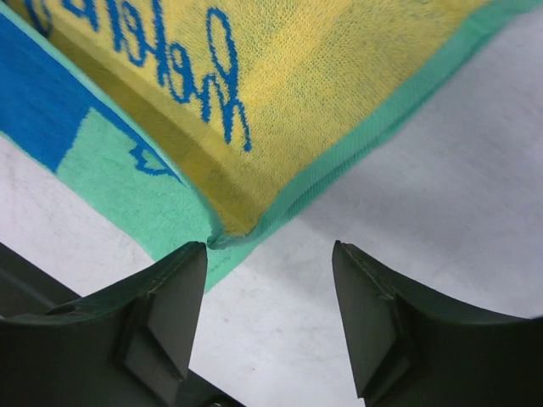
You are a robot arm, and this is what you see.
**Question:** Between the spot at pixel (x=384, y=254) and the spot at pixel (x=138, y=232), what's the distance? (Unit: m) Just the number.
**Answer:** 0.160

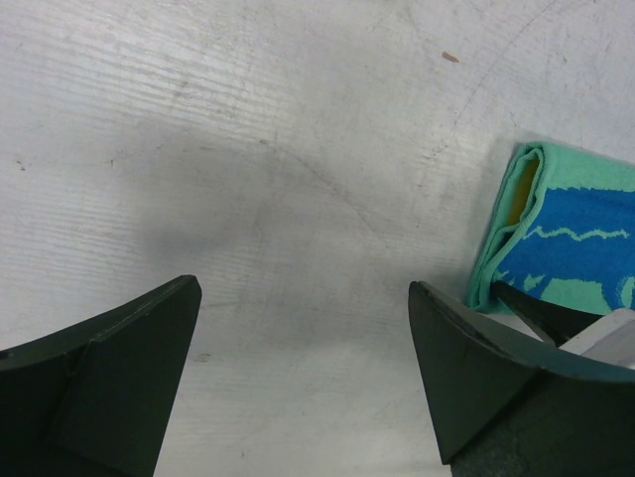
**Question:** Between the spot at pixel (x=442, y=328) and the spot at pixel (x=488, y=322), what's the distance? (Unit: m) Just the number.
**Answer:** 0.015

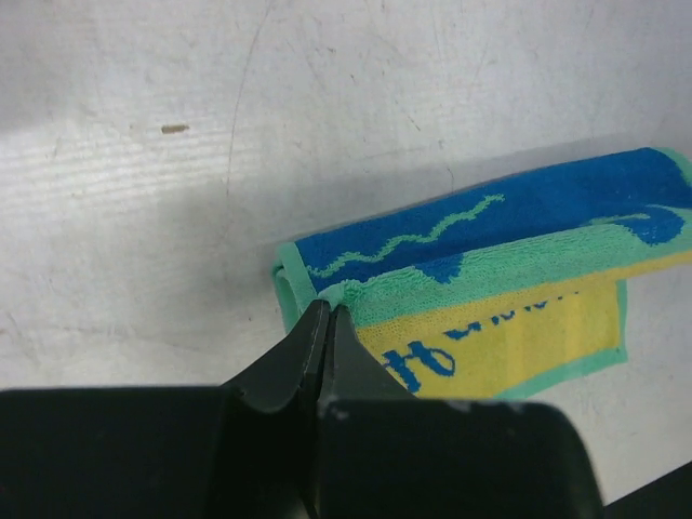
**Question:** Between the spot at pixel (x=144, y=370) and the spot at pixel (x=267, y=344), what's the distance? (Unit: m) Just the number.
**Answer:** 0.064

